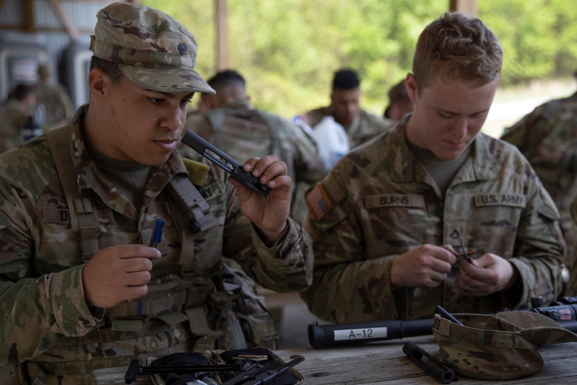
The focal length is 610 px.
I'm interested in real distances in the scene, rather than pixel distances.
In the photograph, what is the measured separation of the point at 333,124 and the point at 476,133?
140 inches

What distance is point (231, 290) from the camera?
2.13m

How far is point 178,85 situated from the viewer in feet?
5.82

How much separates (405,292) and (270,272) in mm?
547

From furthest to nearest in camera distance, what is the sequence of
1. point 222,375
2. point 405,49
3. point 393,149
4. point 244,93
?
point 405,49 > point 244,93 > point 393,149 > point 222,375

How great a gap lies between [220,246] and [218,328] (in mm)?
283

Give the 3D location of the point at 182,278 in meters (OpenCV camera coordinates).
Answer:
(-0.35, 0.28, 2.00)

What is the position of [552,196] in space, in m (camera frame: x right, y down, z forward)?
(1.72, 0.03, 3.95)

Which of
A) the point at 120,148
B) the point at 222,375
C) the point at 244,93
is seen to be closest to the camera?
the point at 222,375

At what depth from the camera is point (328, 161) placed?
5441 mm

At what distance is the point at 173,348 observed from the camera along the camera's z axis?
1.97 m

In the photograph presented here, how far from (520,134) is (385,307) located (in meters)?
2.40

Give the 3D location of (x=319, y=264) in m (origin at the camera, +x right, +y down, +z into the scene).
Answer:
(0.12, 0.28, 2.32)

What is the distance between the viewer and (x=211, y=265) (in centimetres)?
210

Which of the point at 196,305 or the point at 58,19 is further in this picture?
the point at 58,19

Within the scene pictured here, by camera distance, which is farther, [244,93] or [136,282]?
[244,93]

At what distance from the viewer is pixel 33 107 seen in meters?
10.9

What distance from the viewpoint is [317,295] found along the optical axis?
231cm

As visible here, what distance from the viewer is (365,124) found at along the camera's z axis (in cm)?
670

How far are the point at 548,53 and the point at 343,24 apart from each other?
238 inches

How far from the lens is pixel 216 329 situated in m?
2.08

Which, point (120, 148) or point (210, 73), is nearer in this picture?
point (120, 148)

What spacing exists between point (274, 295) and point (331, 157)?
82.2 inches
